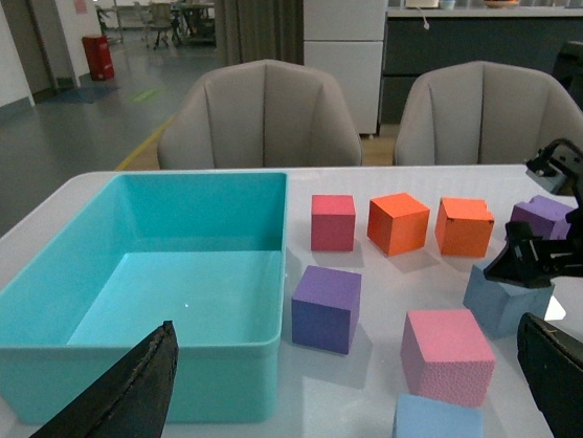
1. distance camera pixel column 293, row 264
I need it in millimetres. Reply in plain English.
Pixel column 293, row 264 sits about 562 mm away.
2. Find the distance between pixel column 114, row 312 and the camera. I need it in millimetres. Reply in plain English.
It's about 479 mm away.
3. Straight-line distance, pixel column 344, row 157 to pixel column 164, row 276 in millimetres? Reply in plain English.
Roughly 547 mm.
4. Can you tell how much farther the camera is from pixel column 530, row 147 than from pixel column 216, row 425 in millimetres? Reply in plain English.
by 658 mm
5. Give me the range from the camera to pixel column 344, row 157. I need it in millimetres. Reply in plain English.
About 955 mm.
